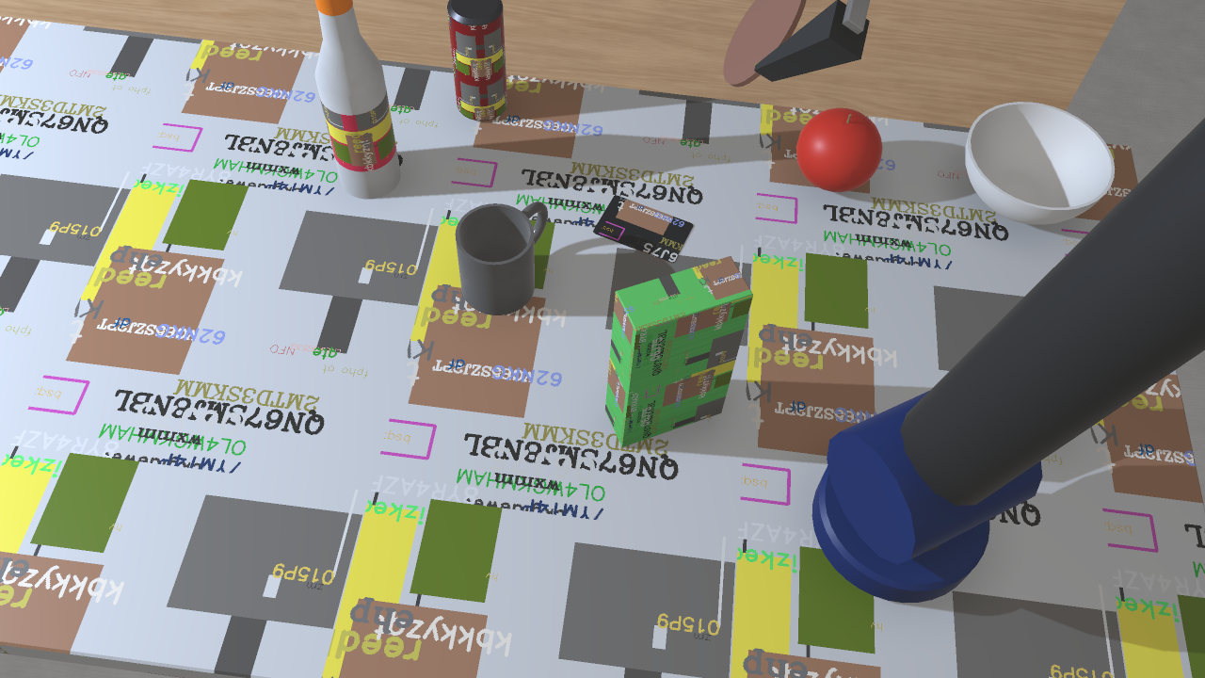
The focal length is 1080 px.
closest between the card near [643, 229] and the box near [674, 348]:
The box
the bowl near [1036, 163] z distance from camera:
111.2 centimeters
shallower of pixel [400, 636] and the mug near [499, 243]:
Pixel [400, 636]
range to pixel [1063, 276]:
55.6 centimeters
